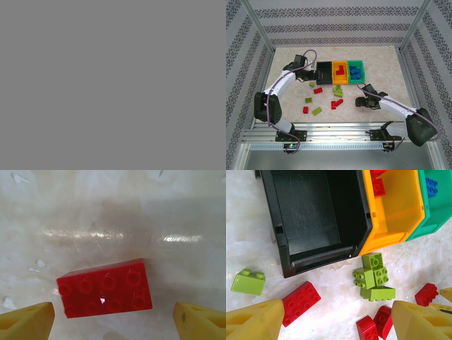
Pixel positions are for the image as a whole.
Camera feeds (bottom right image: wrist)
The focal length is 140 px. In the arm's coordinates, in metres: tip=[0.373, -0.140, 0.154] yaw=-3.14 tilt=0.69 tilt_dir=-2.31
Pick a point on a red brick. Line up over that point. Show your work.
Red brick: at (300, 303)
Where the gripper would land: (293, 281)
Offset right in the picture ≈ 0.006 m
Offset up in the picture ≈ -0.030 m
Picture right, in the arm's axes = (cos(yaw), sin(yaw)) = (cos(-3.14), sin(-3.14)) = (-1.000, -0.002)
Picture up, in the arm's axes = (-sin(yaw), cos(yaw)) = (0.002, -1.000)
Move = offset right · picture right + offset up · picture up = 0.006 · (-1.000, -0.002) + (-0.030) · (0.002, -1.000) = (-0.006, 0.030) m
Goal = tip + move = (0.373, -0.140) + (-0.006, 0.030) = (0.367, -0.110) m
Length of the move = √((-0.006)² + 0.030²) = 0.031 m
Lined up before the move (within 0.02 m)? 0.031 ≥ 0.02, so no
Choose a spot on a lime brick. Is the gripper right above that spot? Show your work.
Lime brick: at (248, 283)
Where the gripper would land: (293, 281)
Offset right in the picture ≈ -0.059 m
Offset up in the picture ≈ 0.005 m
Picture right, in the arm's axes = (cos(yaw), sin(yaw)) = (cos(-3.14), sin(-3.14)) = (-1.000, -0.002)
Picture up, in the arm's axes = (-sin(yaw), cos(yaw)) = (0.002, -1.000)
Move = offset right · picture right + offset up · picture up = -0.059 · (-1.000, -0.002) + 0.005 · (0.002, -1.000) = (0.059, -0.005) m
Goal = tip + move = (0.373, -0.140) + (0.059, -0.005) = (0.432, -0.145) m
Length of the move = √(0.059² + (-0.005)²) = 0.059 m
Lined up (within 0.02 m)? 0.059 ≥ 0.02, so no
